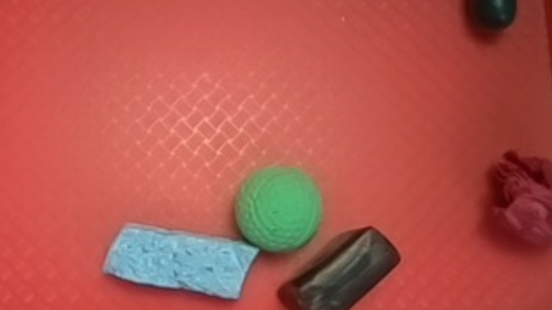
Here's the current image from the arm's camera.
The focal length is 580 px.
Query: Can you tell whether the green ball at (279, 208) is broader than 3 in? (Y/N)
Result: N
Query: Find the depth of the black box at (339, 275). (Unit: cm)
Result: 24.8 cm
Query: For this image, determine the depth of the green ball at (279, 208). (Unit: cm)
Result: 26.8 cm
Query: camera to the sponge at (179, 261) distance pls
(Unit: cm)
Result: 27.5 cm
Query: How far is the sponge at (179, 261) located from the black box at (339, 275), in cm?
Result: 7.5 cm
